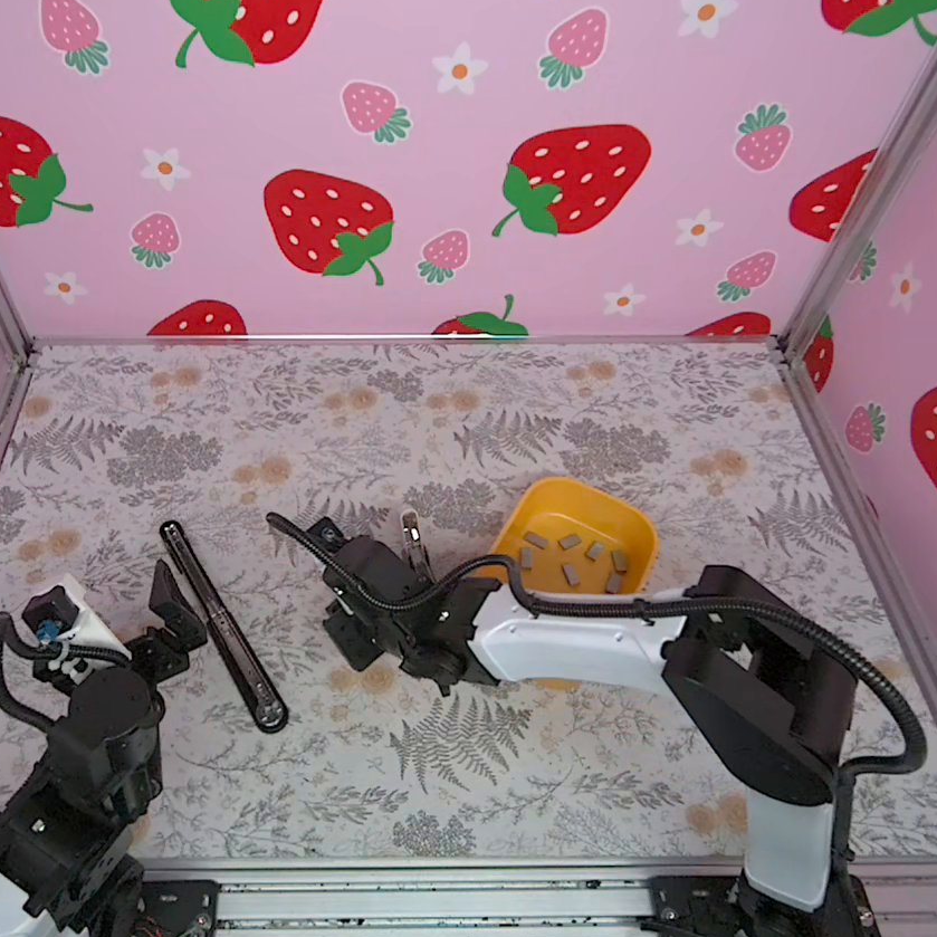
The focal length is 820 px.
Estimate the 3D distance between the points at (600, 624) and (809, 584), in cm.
56.4
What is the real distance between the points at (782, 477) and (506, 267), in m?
0.468
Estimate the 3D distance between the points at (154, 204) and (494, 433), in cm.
55.5
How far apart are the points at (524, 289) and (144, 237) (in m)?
0.552
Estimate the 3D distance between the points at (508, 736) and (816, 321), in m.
0.800
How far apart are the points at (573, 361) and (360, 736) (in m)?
0.637
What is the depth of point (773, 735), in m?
0.477
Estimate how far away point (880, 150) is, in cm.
103.2
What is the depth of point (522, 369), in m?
1.213
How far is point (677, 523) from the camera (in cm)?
103.6
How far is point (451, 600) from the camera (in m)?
0.703
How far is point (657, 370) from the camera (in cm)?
120.9
